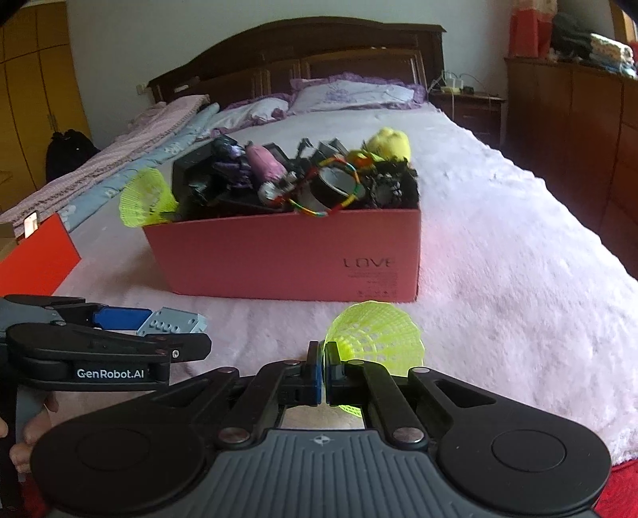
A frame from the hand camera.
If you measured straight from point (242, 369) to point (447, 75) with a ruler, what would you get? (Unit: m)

About 1.94 m apart.

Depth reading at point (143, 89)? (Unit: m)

Point (143, 89) sits about 1.68 m away.

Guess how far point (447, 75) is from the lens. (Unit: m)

Around 1.39 m.

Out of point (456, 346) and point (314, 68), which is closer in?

Point (456, 346) sits closer.

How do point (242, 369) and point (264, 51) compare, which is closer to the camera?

Point (242, 369) is closer.

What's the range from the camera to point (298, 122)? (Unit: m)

1.15 m.

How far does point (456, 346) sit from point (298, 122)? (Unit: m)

approx 1.21 m

